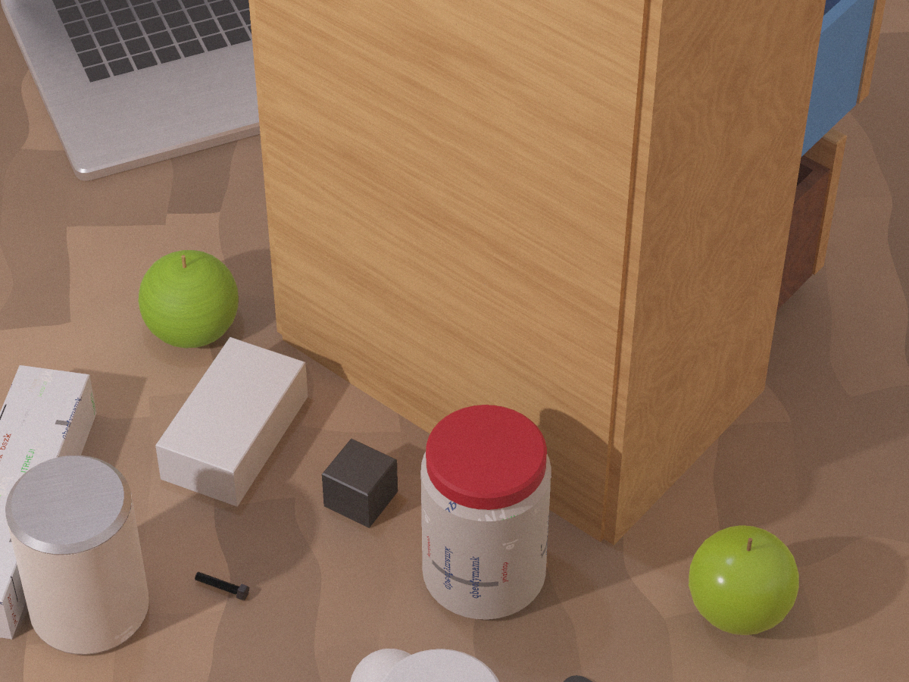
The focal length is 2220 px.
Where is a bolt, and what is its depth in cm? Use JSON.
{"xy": [223, 585], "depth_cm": 139.3}
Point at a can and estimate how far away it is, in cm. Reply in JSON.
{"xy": [78, 554], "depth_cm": 128.8}
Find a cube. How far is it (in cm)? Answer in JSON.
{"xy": [360, 483], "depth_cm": 141.2}
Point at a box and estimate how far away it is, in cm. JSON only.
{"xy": [232, 421], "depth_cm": 144.4}
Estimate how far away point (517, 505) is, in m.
1.307
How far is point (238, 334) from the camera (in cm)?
154.5
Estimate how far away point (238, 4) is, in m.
1.767
